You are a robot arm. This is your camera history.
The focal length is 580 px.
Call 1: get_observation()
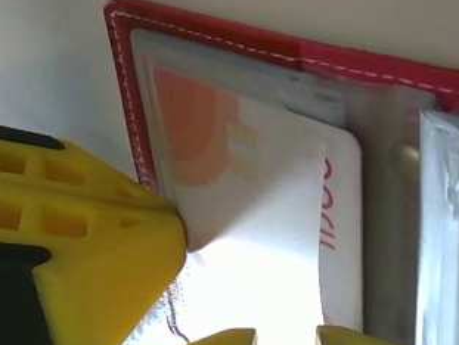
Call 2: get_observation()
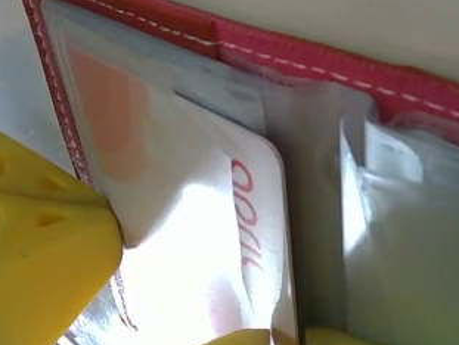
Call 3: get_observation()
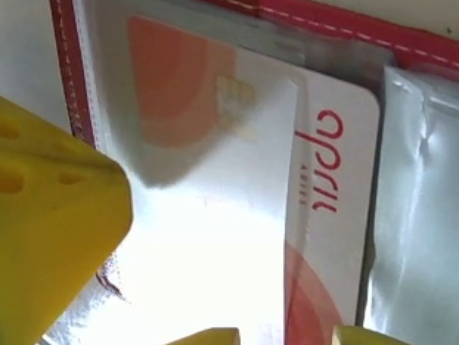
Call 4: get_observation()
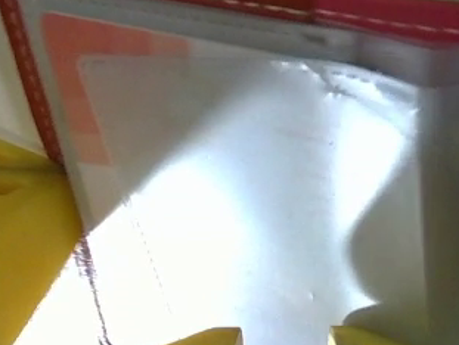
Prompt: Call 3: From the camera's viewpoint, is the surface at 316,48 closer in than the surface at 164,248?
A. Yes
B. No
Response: A

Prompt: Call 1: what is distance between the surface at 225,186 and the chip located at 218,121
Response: 1.5 centimetres

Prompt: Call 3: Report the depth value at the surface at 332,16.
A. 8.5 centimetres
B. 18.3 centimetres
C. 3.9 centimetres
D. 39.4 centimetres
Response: A

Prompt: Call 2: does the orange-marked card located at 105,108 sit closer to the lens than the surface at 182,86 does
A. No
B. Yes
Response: A

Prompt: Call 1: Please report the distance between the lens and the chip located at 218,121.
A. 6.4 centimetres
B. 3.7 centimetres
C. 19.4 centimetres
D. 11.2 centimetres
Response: D

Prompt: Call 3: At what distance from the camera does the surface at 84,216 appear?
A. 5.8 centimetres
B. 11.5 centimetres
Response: B

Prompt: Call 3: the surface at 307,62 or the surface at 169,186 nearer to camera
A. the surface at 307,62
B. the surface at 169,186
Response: A

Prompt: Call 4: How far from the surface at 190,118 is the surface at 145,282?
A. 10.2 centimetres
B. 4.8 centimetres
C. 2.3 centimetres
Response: B

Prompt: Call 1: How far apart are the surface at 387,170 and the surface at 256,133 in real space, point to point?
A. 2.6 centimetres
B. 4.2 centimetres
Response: A

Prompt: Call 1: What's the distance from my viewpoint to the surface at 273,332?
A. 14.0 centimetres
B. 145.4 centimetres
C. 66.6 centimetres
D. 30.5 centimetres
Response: A

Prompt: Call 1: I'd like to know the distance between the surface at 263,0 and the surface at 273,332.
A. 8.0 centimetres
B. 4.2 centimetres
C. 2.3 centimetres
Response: A

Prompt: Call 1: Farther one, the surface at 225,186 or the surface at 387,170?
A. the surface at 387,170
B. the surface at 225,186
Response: B

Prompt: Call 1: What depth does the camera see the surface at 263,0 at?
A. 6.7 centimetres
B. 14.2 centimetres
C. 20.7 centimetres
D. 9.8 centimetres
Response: D

